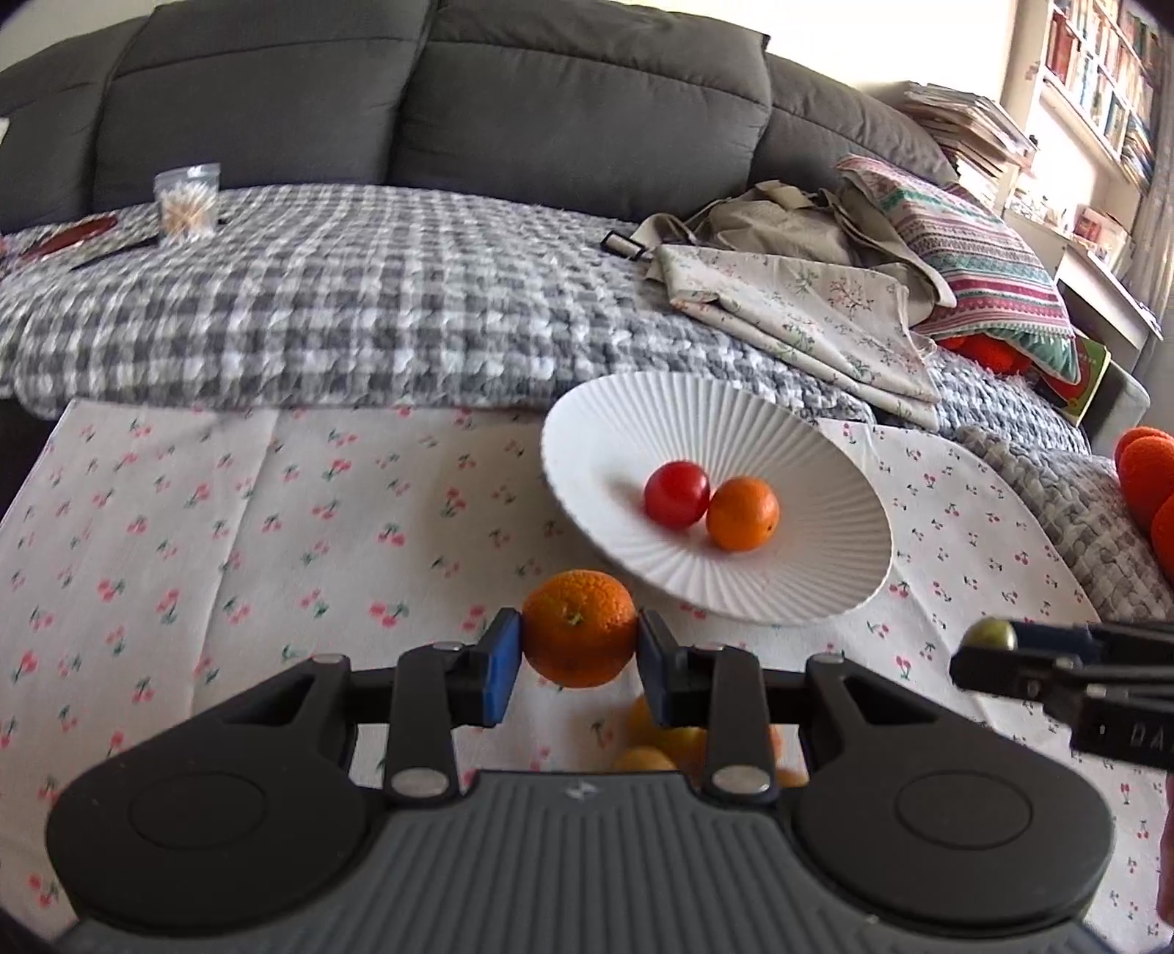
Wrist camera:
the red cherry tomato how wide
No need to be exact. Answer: 4 cm.
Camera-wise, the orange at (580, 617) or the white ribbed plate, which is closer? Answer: The orange.
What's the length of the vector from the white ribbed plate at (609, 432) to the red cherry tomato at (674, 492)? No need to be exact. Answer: 6 cm.
